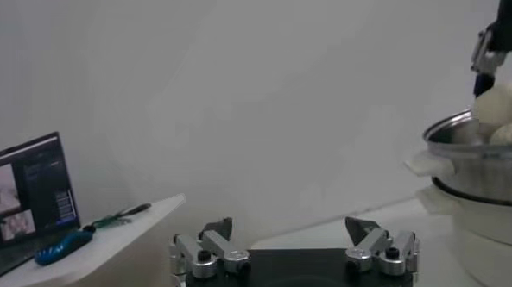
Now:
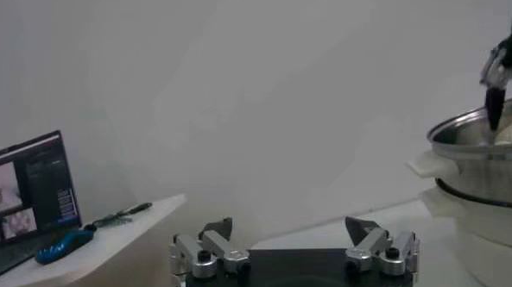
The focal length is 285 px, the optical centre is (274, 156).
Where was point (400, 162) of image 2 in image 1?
[397, 161]
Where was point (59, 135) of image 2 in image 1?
[57, 137]
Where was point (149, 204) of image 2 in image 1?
[148, 205]
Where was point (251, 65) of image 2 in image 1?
[249, 65]
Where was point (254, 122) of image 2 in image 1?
[252, 123]
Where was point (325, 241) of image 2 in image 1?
[323, 240]
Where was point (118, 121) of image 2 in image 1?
[117, 122]
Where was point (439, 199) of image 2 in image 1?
[435, 198]
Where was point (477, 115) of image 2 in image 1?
[470, 115]
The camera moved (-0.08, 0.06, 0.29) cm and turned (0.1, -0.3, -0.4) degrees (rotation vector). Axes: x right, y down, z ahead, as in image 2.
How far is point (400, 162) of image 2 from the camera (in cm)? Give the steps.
In image 1: (397, 161)
Lens distortion: small
With the camera's turn undone = (397, 161) rotated by (-0.1, 0.3, 0.4) degrees = (399, 162)
Disparity in x = 399 - 400 = -1 px, too small to triangulate
Depth by eye ~ 71.9 cm
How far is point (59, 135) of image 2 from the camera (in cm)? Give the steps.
In image 1: (57, 137)
Lens distortion: small
With the camera's turn undone = (57, 137) rotated by (-0.1, 0.3, 0.4) degrees = (60, 136)
Disparity in x = 60 - 59 = 1 px, too small to triangulate
Depth by eye ~ 69.7 cm
